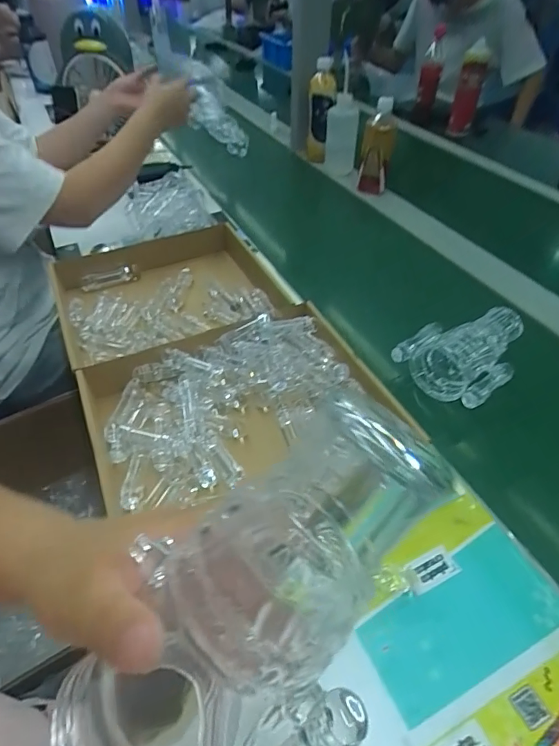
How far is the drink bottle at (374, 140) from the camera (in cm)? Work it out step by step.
Opposite edges: (386, 96), (368, 194)
Physical size ≈ 21.5 cm
Size in pixels = sqrt((386 - 368)^2 + (194 - 96)^2) = 100 px
Focal length ≈ 450 px
Distance from the camera = focal length * physical size / size in pixels = 450 * 21.5 / 100 = 96.8 cm
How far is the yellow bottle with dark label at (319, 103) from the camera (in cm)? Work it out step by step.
Opposite edges: (324, 56), (319, 163)
Physical size ≈ 26.1 cm
Size in pixels = sqrt((324 - 319)^2 + (163 - 56)^2) = 107 px
Distance from the camera = focal length * physical size / size in pixels = 450 * 26.1 / 107 = 109.8 cm
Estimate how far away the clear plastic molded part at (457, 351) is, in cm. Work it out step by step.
Opposite edges: (391, 352), (506, 352)
Physical size ≈ 15.3 cm
Size in pixels = 506 - 391 = 115 px
Distance from the camera = focal length * physical size / size in pixels = 450 * 15.3 / 115 = 59.9 cm
